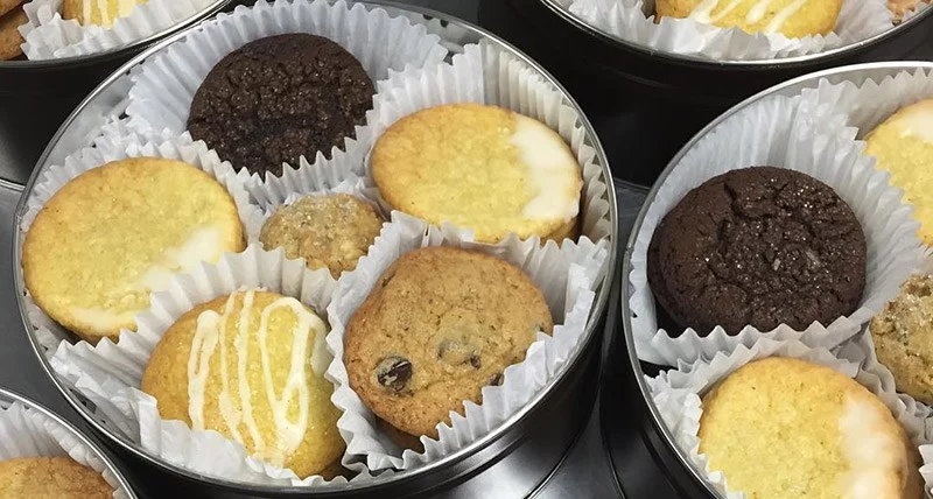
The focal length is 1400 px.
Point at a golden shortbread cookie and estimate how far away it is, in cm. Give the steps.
Location: (125, 241)
Edges: (29, 290), (223, 188)
Span in the image = √((223 − 29)² + (290 − 188)²) = 219 px
Actual span ≈ 6.9 cm
Depth = focal length × actual span / span in the image = 1400 × 6.9 / 219 = 44.1 cm
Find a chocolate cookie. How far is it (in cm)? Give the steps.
Location: (757, 253)
Edges: (647, 262), (864, 246)
Span in the image = √((864 − 647)² + (262 − 246)²) = 218 px
Actual span ≈ 6.5 cm
Depth = focal length × actual span / span in the image = 1400 × 6.5 / 218 = 41.7 cm
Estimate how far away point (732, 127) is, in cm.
44.6
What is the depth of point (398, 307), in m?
0.407
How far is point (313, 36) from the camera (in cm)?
47.5
